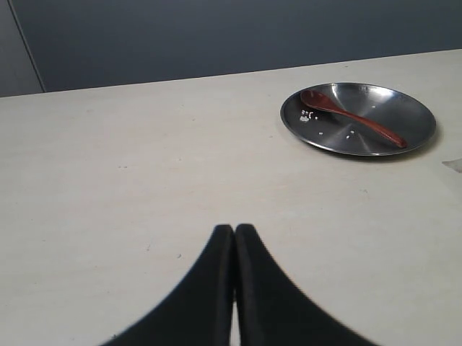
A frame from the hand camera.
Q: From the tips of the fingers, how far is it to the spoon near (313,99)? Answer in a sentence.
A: The straight-line distance between the gripper tips and the spoon is 443 millimetres.
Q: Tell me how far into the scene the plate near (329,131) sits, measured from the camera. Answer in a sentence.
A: Seen from the camera, the plate lies at a depth of 473 millimetres.
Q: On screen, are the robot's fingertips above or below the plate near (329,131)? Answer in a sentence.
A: The robot's fingertips appear below the plate near (329,131) in the image.
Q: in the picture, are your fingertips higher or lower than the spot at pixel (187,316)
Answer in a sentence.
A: In the picture, the fingertips appear higher than the spot at pixel (187,316).
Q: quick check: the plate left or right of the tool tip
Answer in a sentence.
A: For alignment with the plate, the direction of travel is right.
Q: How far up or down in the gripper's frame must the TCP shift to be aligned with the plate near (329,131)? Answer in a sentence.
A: The gripper's vertical error to the plate near (329,131), expressed in its own frame, is 62 millimetres down.
